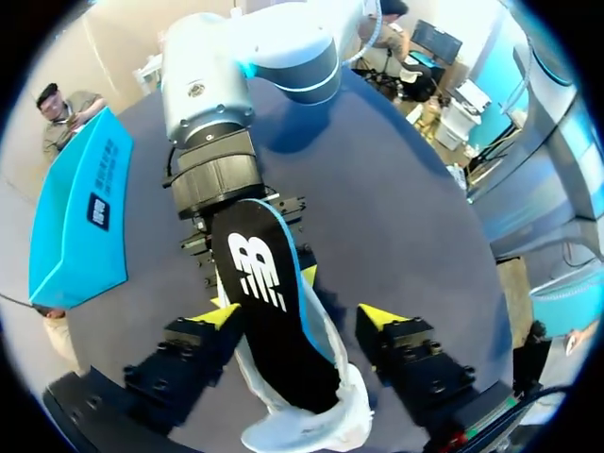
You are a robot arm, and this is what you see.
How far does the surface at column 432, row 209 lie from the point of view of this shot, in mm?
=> 288
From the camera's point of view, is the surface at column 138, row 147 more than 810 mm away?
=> no
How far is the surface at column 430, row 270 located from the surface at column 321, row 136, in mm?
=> 292
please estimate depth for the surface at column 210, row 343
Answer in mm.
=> 67
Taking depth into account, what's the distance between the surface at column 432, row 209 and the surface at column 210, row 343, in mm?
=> 355
